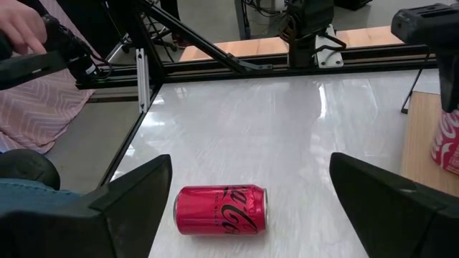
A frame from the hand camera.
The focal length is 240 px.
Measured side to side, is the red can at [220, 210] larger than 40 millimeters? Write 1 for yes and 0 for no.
1
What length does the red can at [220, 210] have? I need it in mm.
roughly 122 millimeters
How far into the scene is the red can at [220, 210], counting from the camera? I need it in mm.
roughly 295 millimeters
